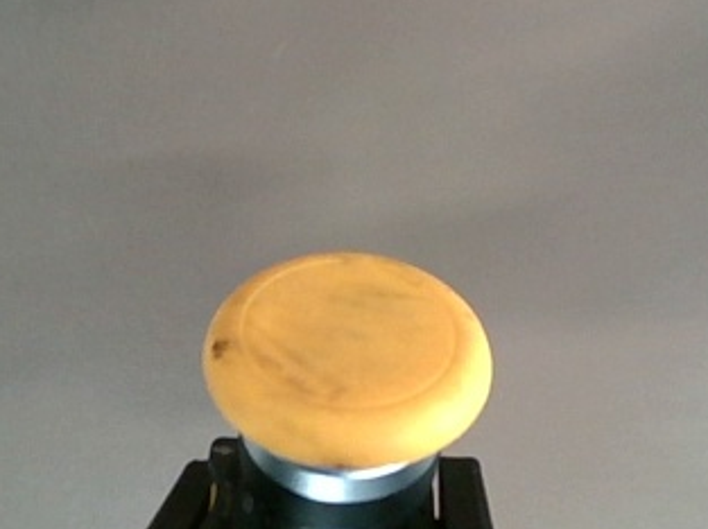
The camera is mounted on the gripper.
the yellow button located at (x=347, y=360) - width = 39 mm.
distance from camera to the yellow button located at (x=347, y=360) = 117 mm.
